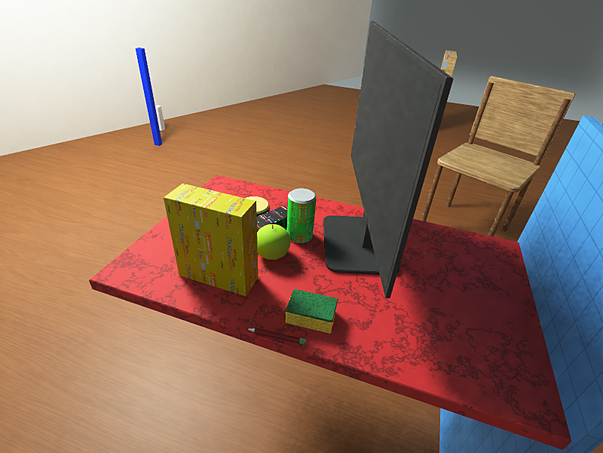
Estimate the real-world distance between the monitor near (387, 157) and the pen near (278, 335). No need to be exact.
Close to 372 millimeters.
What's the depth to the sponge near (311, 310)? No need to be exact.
About 651 millimeters from the camera.
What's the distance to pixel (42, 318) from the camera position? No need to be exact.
I'd estimate 1514 millimeters.
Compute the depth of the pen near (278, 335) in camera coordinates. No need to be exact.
It's 637 millimeters away.
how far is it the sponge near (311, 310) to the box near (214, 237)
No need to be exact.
It comes to 225 millimeters.
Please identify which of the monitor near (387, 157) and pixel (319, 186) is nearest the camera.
The monitor near (387, 157) is closer to the camera.
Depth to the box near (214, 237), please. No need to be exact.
Approximately 657 millimeters.
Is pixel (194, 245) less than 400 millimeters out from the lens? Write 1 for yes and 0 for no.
0
